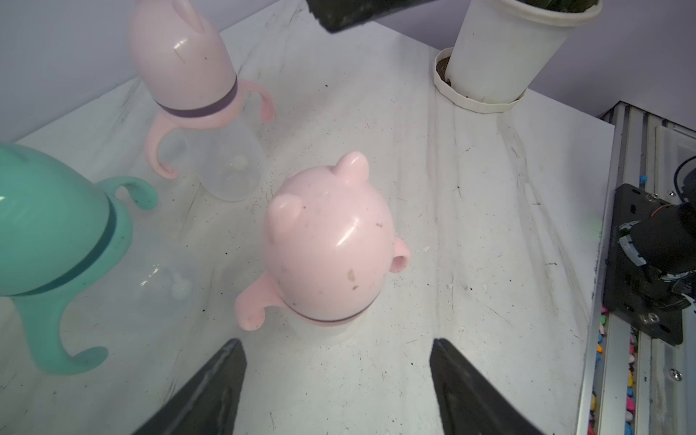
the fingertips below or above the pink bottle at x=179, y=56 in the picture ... below
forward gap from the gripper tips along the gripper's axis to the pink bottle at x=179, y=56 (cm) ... 13.1
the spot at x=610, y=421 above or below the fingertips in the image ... below
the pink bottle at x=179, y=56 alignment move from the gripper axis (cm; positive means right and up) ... [-11.0, 10.2]
